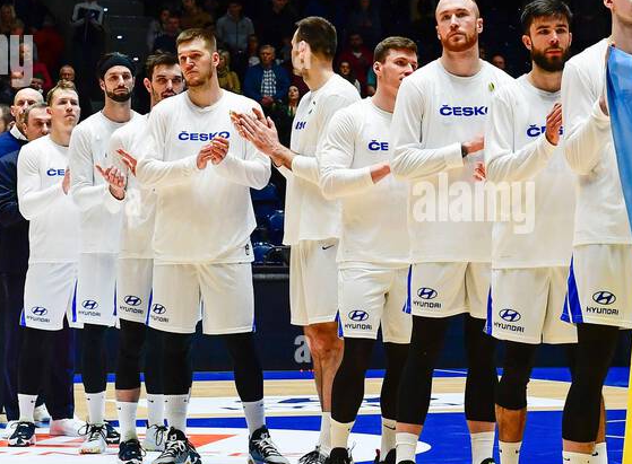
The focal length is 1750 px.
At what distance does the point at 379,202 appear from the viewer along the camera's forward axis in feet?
27.5

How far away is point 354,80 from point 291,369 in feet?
16.8

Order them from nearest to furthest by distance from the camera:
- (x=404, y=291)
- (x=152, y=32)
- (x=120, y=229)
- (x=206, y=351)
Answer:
(x=404, y=291) < (x=120, y=229) < (x=206, y=351) < (x=152, y=32)

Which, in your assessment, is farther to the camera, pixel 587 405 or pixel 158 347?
pixel 158 347

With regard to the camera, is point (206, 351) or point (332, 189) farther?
point (206, 351)

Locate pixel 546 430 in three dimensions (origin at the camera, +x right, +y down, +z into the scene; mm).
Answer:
(1521, 1316, 11471)

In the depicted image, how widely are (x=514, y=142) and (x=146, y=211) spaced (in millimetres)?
2663

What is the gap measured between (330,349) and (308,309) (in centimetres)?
35

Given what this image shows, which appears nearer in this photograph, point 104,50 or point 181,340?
point 181,340

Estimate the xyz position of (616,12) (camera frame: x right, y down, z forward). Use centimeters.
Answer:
(118, -86, 680)

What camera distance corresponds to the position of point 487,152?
24.3 feet

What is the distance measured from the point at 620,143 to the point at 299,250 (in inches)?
104

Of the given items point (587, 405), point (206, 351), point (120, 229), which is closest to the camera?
point (587, 405)

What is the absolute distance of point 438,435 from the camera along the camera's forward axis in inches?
444

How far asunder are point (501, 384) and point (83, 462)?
3.14 meters

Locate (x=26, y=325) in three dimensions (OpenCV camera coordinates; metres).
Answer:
(-1.70, 0.56, 10.52)

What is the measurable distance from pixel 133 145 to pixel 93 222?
878 mm

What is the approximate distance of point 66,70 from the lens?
16014 mm

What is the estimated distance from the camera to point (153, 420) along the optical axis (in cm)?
1002

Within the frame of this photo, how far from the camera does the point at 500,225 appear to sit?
294 inches

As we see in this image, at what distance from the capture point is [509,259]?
7408 millimetres

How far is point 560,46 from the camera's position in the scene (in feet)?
24.2

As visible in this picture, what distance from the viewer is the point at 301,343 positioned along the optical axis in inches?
648
